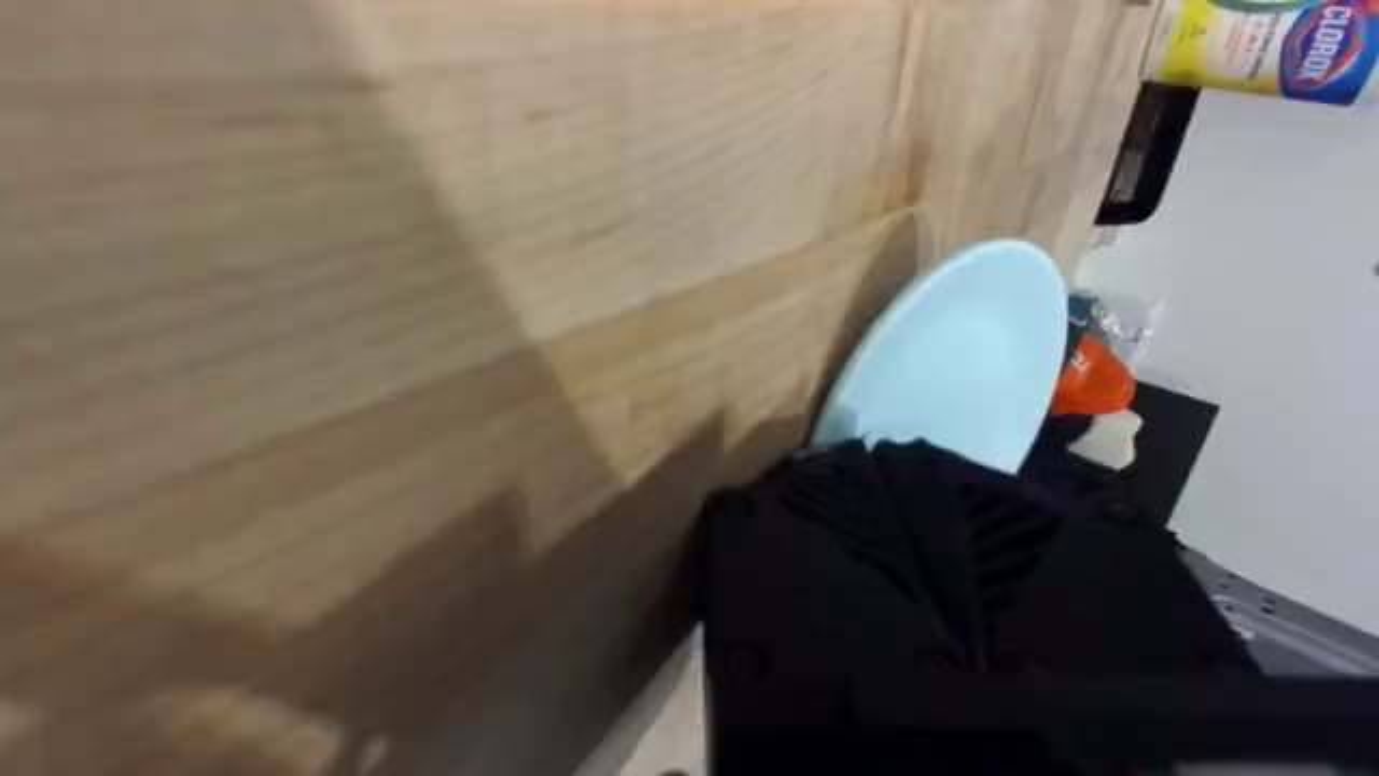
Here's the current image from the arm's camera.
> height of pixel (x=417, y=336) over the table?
It's 0.0 centimetres up.
